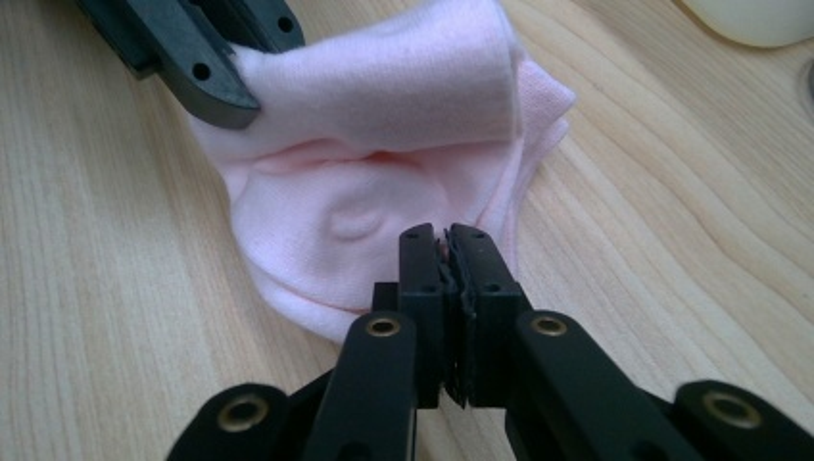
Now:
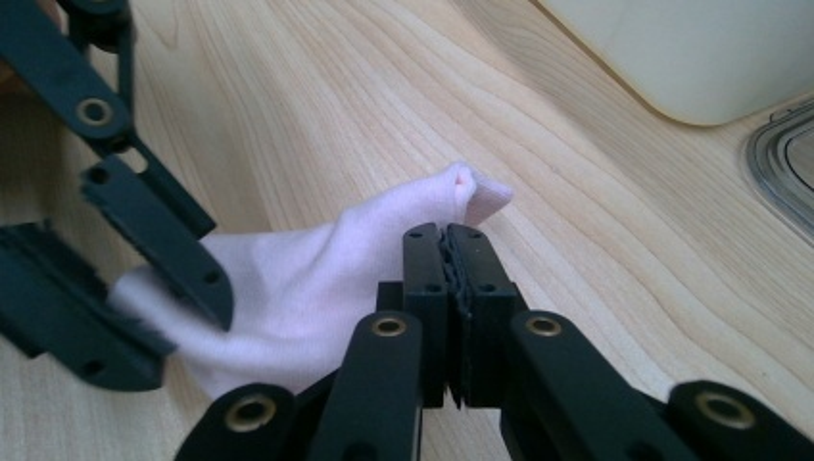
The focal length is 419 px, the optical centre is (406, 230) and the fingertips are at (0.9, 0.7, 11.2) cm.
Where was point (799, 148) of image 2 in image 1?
out of view
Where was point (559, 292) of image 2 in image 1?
[598, 208]
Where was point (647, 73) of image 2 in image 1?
out of view
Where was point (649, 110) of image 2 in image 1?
[704, 30]
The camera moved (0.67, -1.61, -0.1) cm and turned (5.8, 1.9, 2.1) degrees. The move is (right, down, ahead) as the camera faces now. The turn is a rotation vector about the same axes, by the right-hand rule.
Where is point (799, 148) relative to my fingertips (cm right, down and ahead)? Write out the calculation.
In image 1: out of view, so can't triangulate
Depth by eye ≈ 17.1 cm
Right of the camera ≈ 16.2 cm
Down from the camera ≈ -3.4 cm
Offset = (right, down, depth) − fingertips = (16.2, -3.4, 17.1) − (0.9, 0.7, 11.2) = (15.3, -4.1, 5.9) cm
Between the fingers? no
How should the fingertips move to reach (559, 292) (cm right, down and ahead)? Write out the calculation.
In image 1: (598, 208)
Lens distortion: small
Without the rotation = (598, 208) rotated by (-5.8, -1.9, -2.1) degrees = (581, 244)
Shift in y = 244 − 292 = -48 px
Pixels from centre = 244 − 230 = 14 px
Depth = (focal length × move down − pixels from centre × move ahead) ÷ shift = (419 × (-1.61) − 14 × (-0.1)) ÷ (-48) = (-674.59 − (-1.4)) ÷ (-48) = -673.19 ÷ (-48) = 14.0 cm
Right of the camera = (x − centre x) × depth ÷ focal length = (559 − 406) × 14.0 ÷ 419 = 5.1 cm
Down from the camera = (y − centre y) × depth ÷ focal length = (292 − 230) × 14.0 ÷ 419 = 2.1 cm
Offset = (right, down, depth) − fingertips = (5.1, 2.1, 14.0) − (0.9, 0.7, 11.2) = (4.2, 1.4, 2.8) cm
Between the fingers? no
